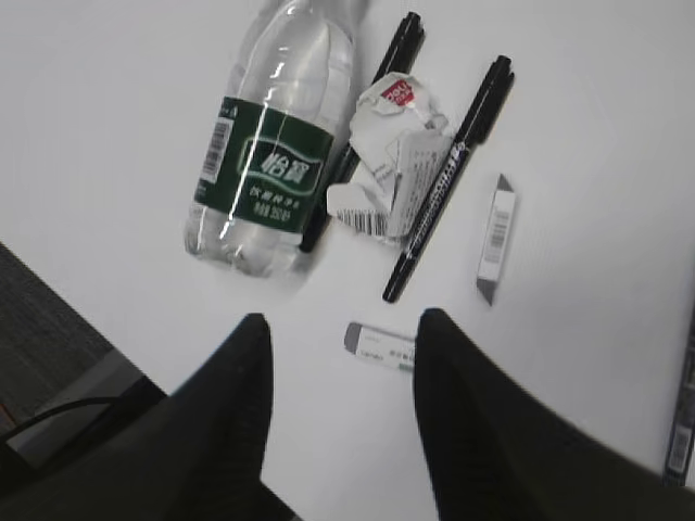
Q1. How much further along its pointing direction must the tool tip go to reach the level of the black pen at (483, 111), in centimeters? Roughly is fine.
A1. 17

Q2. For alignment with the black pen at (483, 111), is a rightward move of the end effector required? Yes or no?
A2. yes

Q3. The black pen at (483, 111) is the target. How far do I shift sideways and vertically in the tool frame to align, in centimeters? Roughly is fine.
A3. right 7; up 2

